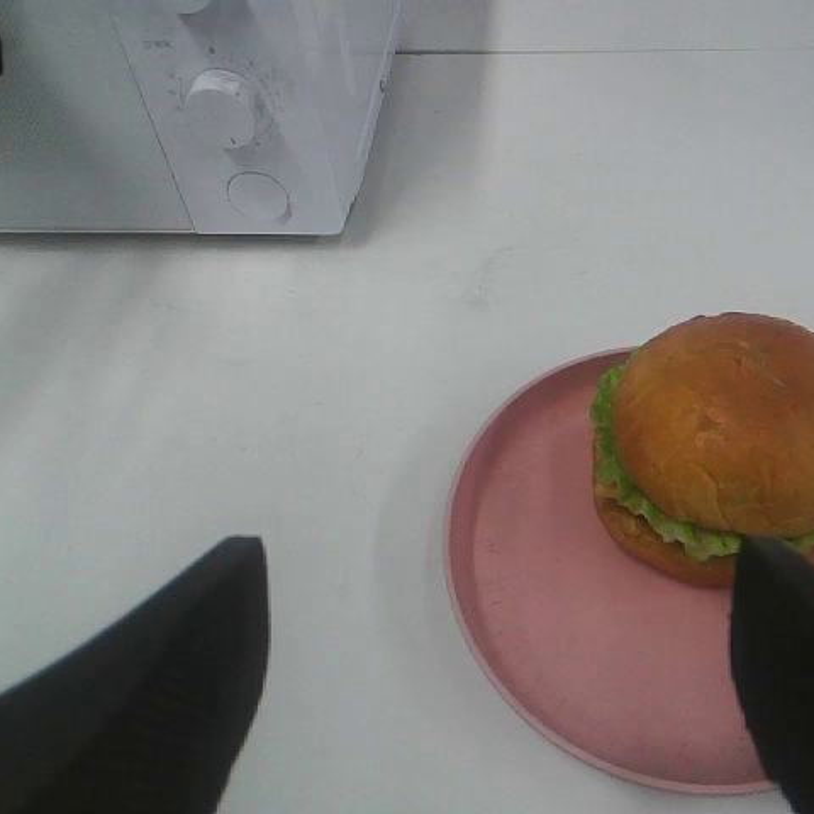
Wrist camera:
<question>So if I just push forward from here, do I pass within 5 centimetres of the burger seen at (740, 433)? (Y/N)</question>
<answer>N.</answer>
<question>Which direction, left or right, aligns the end effector with the pink plate seen at (536, 579)?</question>
<answer>right</answer>
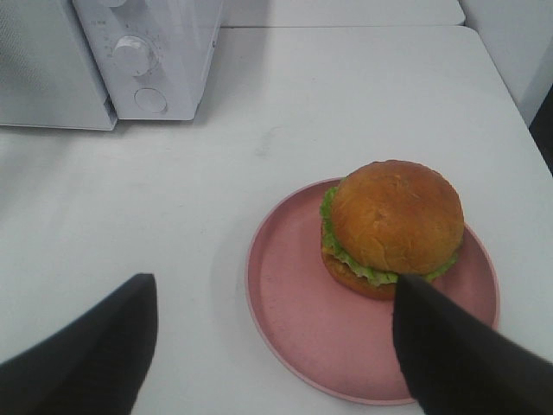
<question>Which direction, left or right, aligns the end effector with the pink plate seen at (294, 303)?</question>
<answer>right</answer>
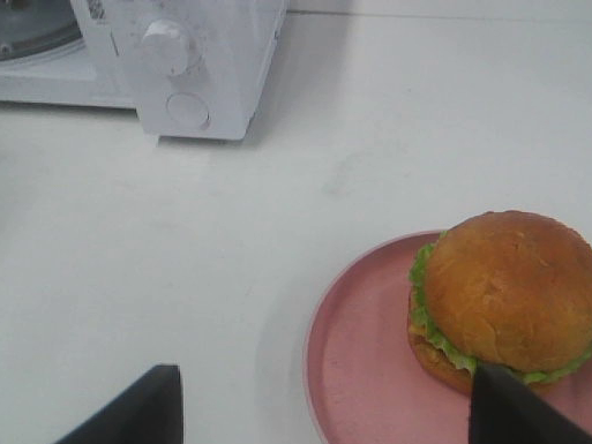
<question>Which direction, left or right, aligns the end effector with the pink plate seen at (362, 382)?</question>
<answer>right</answer>
